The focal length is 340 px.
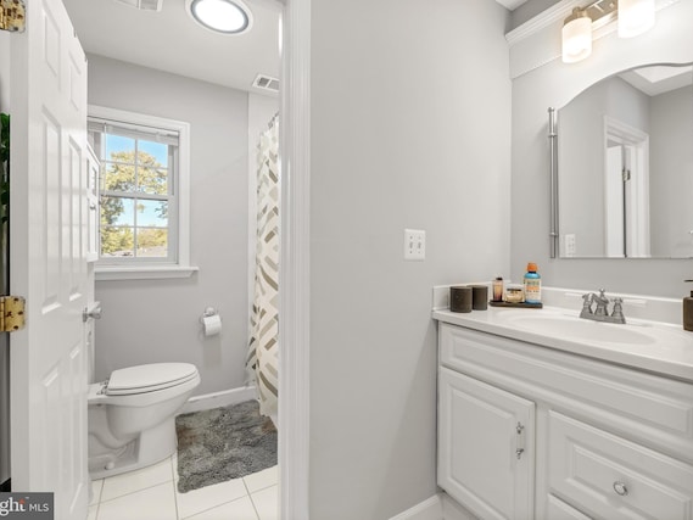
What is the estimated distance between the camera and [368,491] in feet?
4.14

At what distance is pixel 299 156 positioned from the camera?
113 cm

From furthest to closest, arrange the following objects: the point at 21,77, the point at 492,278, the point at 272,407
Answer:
the point at 272,407 > the point at 492,278 > the point at 21,77

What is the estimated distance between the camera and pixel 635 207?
4.31ft

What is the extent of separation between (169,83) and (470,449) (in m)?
2.89

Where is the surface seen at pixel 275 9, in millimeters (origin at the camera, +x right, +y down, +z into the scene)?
(-236, -844, 1156)

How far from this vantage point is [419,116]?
1.40 meters

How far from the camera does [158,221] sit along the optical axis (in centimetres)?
257

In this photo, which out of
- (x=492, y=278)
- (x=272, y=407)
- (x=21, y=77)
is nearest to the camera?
(x=21, y=77)

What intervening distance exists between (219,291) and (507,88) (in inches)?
91.5

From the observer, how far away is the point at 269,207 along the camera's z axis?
2.25 m

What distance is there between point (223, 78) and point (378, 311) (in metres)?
2.22

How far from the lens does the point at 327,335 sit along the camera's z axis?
3.91 feet

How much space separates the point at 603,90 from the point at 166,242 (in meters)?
2.77

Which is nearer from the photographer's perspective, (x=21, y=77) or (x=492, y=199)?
(x=21, y=77)

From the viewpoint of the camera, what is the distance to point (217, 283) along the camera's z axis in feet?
8.69

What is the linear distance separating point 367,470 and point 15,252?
1260 millimetres

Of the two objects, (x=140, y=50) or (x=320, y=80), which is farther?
(x=140, y=50)

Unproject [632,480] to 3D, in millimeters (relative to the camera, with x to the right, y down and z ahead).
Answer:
(709, 545, 815)

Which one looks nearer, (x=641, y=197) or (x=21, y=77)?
(x=21, y=77)

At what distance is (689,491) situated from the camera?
724mm

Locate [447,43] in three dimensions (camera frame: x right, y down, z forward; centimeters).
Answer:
(45, -96, 149)

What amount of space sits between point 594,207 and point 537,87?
26.1 inches
